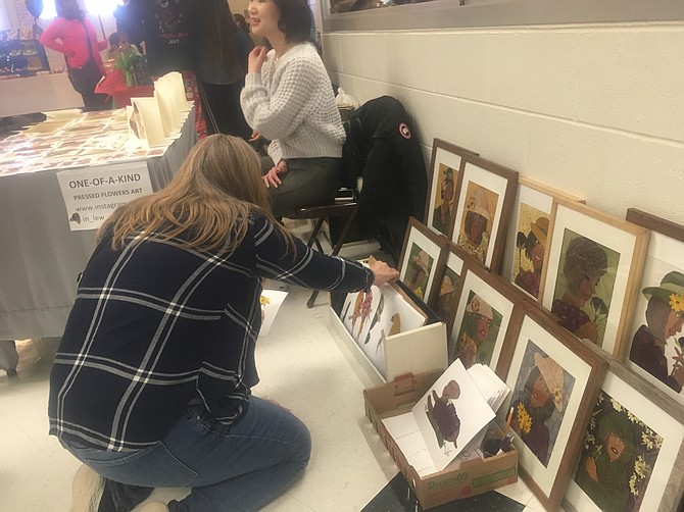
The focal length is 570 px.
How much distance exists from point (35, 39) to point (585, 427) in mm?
4198

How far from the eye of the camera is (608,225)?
132cm

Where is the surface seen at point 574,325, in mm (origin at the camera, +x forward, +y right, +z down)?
(1464, 598, 180)

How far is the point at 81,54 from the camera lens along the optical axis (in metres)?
3.68

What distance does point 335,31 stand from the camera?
332 centimetres

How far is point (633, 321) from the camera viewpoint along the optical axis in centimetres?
129

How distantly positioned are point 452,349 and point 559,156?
0.72 m

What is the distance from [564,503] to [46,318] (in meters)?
1.83

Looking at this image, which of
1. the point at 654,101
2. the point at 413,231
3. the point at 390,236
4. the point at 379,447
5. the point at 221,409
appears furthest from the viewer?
the point at 390,236

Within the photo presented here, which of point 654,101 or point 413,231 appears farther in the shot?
point 413,231

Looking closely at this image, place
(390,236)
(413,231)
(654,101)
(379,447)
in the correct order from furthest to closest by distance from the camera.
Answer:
(390,236), (413,231), (379,447), (654,101)

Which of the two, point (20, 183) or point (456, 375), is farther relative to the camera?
point (20, 183)

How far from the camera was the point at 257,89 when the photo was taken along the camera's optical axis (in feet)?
8.09

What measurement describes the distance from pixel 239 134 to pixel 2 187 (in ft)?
6.45

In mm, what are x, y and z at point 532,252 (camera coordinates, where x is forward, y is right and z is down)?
(1624, 544, -10)

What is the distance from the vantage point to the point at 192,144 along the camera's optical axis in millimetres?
2896

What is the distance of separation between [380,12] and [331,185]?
0.81 metres

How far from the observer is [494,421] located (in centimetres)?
158

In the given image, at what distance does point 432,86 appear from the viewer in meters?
2.09

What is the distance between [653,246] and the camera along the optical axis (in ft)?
4.01

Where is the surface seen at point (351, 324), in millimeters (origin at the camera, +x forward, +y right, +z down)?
(2145, 37, 260)

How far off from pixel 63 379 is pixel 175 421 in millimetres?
271

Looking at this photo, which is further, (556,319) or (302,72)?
(302,72)
